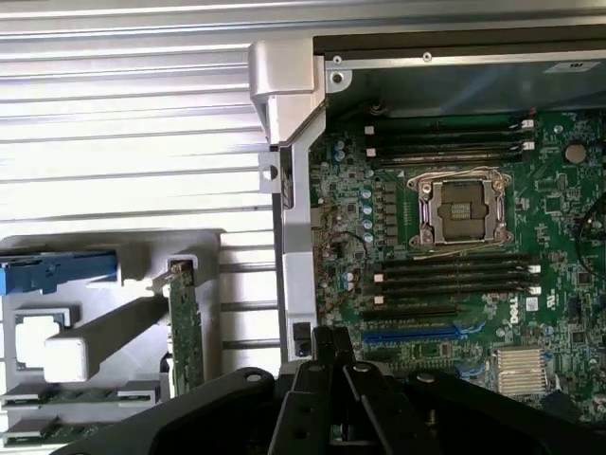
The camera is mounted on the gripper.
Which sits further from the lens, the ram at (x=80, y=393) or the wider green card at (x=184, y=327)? ram
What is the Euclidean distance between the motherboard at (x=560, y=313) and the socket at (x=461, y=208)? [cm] 14.4
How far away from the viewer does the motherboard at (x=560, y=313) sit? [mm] 362
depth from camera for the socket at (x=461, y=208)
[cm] 35.6
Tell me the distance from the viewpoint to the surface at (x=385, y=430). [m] 0.076
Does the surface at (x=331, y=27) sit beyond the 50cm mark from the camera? No.
